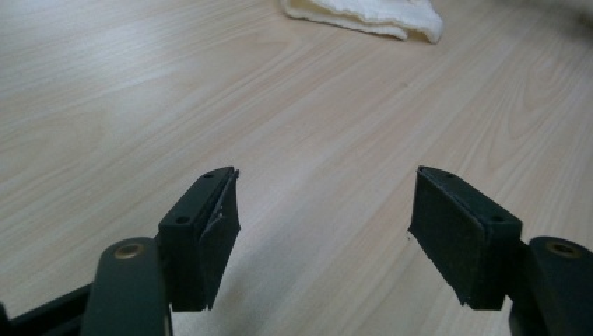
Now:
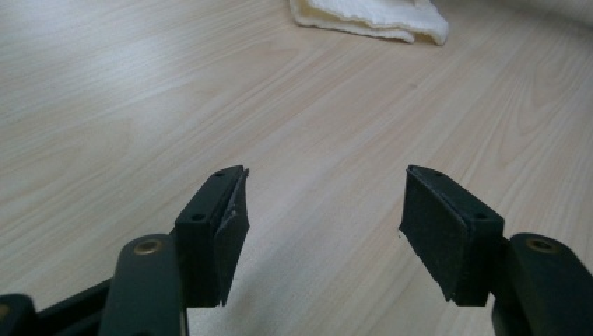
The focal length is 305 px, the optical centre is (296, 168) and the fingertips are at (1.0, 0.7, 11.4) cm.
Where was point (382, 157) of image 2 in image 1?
[369, 158]
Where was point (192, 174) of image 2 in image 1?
[167, 171]
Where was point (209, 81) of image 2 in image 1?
[190, 73]
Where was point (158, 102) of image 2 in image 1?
[134, 94]
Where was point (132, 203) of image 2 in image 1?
[100, 201]
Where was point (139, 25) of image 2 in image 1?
[118, 11]
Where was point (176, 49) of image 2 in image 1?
[157, 38]
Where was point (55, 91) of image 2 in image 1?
[21, 78]
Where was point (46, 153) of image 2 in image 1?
[8, 145]
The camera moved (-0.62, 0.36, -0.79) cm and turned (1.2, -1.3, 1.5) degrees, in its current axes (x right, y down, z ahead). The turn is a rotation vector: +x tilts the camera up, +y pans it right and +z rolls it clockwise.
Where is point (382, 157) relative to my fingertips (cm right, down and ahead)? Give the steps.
In image 1: (369, 158)
Lens distortion: small
Without the rotation = (369, 158) rotated by (-1.2, 1.3, -1.5) degrees = (376, 162)
Shift in x = 376 - 382 = -6 px, too small to triangulate
Estimated depth ≈ 18.9 cm
Right of the camera = (x - centre x) · depth / focal length = (382 - 296) · 18.9 / 305 = 5.3 cm
Down from the camera = (y - centre y) · depth / focal length = (157 - 168) · 18.9 / 305 = -0.7 cm
From the fingertips = (right, down, depth) - fingertips = (5.3, -0.7, 18.9) - (1.0, 0.7, 11.4) = (4.3, -1.4, 7.5) cm
Between the fingers? no
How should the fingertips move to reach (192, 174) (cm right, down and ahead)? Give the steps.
In image 1: (167, 171)
Lens distortion: small
Without the rotation = (167, 171) rotated by (-1.2, 1.3, -1.5) degrees = (175, 181)
Shift in x = 175 - 192 = -17 px
Pixels from centre = 175 - 296 = -121 px
Depth = (focal length · move right - pixels from centre · move ahead) / shift = (305 · (-0.62) - (-121) · (-0.79)) / (-17) = (-189.1 - 95.59) / (-17) = -284.69 / (-17) = 16.7 cm
Right of the camera = (x - centre x) · depth / focal length = (192 - 296) · 16.7 / 305 = -5.7 cm
Down from the camera = (y - centre y) · depth / focal length = (174 - 168) · 16.7 / 305 = 0.3 cm
From the fingertips = (right, down, depth) - fingertips = (-5.7, 0.3, 16.7) - (1.0, 0.7, 11.4) = (-6.7, -0.4, 5.3) cm
Between the fingers? no
